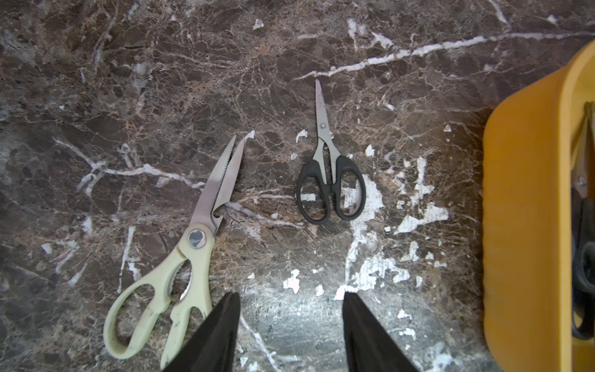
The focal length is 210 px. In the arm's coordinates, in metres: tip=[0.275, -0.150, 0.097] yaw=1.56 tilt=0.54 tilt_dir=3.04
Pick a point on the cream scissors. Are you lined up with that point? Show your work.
Cream scissors: pixel (193, 248)
Where the gripper would land: (286, 255)
Gap right in the picture: about -0.075 m
Gap up in the picture: about 0.008 m
Picture right, in the arm's axes = (cos(yaw), sin(yaw)) = (cos(1.56), sin(1.56)) = (0.011, 1.000)
Picture up, in the arm's axes = (-sin(yaw), cos(yaw)) = (-1.000, 0.011)
Move = gap right * picture right + gap up * picture up = -0.075 * (0.011, 1.000) + 0.008 * (-1.000, 0.011) = (-0.009, -0.075) m
New position = tip + move = (0.275, -0.150) + (-0.009, -0.075) = (0.266, -0.225) m
Distance to move = sqrt((-0.009)^2 + (-0.075)^2) = 0.076 m
Lined up (within 0.02 m)? 0.076 >= 0.02, so no
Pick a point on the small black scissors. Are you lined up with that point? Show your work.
Small black scissors: pixel (341, 164)
Where the gripper would land: (286, 255)
Gap right in the picture: about 0.047 m
Gap up in the picture: about 0.072 m
Picture right, in the arm's axes = (cos(yaw), sin(yaw)) = (cos(1.56), sin(1.56)) = (0.011, 1.000)
Picture up, in the arm's axes = (-sin(yaw), cos(yaw)) = (-1.000, 0.011)
Move = gap right * picture right + gap up * picture up = 0.047 * (0.011, 1.000) + 0.072 * (-1.000, 0.011) = (-0.071, 0.048) m
New position = tip + move = (0.275, -0.150) + (-0.071, 0.048) = (0.204, -0.102) m
Distance to move = sqrt((-0.071)^2 + 0.048^2) = 0.086 m
Lined up (within 0.02 m)? 0.086 >= 0.02, so no
